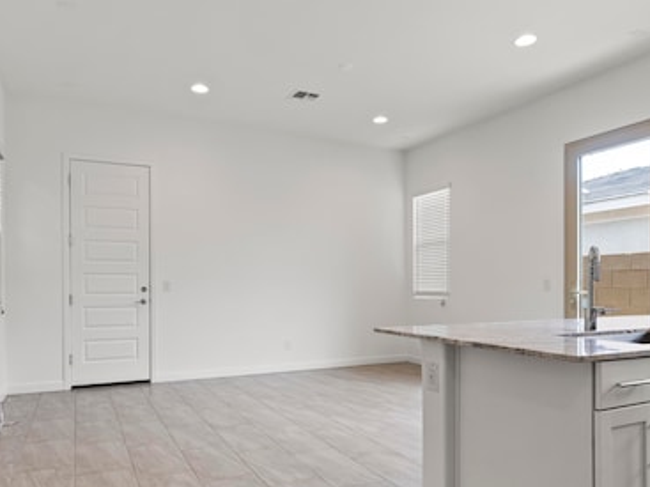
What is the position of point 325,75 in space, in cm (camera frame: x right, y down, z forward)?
(-1, -149, 474)

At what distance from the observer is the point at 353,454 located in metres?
3.24

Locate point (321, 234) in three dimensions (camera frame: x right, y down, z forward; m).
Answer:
(-0.06, -0.09, 6.69)

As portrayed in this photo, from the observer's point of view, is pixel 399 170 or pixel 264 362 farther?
pixel 399 170

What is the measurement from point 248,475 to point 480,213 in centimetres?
409

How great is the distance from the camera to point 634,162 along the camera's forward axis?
14.2 feet

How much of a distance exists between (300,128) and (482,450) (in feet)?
16.3

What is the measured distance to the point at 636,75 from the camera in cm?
434

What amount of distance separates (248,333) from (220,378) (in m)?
0.63

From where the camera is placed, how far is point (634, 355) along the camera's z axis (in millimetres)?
1629

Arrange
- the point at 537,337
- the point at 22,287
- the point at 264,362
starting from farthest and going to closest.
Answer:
the point at 264,362 > the point at 22,287 > the point at 537,337

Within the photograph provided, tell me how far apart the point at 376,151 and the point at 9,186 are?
14.5ft

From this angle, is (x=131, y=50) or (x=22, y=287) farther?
(x=22, y=287)

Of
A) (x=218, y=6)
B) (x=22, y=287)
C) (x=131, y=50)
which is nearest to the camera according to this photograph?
(x=218, y=6)

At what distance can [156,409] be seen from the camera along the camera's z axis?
4.37m

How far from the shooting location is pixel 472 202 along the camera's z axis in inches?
237

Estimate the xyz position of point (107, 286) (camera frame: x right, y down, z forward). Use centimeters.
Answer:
(-234, 47, 539)

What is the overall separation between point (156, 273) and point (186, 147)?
4.85ft

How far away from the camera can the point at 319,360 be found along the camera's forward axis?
653 cm

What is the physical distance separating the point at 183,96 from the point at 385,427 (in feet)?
12.2

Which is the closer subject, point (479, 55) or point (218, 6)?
point (218, 6)

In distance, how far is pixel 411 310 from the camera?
7.04m

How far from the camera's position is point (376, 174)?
712cm
